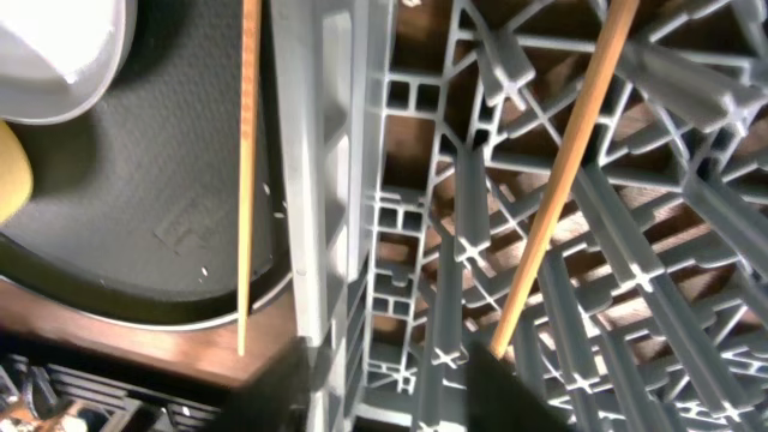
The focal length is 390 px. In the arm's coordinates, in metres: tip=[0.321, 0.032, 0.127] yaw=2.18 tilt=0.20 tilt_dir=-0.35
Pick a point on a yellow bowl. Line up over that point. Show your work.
Yellow bowl: at (22, 190)
Where the gripper would land: (423, 152)
Gap right in the image ≈ -0.262 m
Gap up in the image ≈ -0.039 m
Image right, in the arm's axes = (cos(yaw), sin(yaw)) = (cos(2.18), sin(2.18)) = (-0.572, 0.820)
Image up, in the arm's axes = (-sin(yaw), cos(yaw)) = (-0.820, -0.572)
Move = gap right · image right + gap up · image up = -0.262 · (-0.572, 0.820) + (-0.039) · (-0.820, -0.572) = (0.182, -0.193) m
Target = tip + move = (0.321, 0.032) + (0.182, -0.193) = (0.503, -0.161) m
Length of the move = √(0.182² + (-0.193)²) = 0.265 m
Lined up already (within 0.02 m)? 0.265 ≥ 0.02, so no
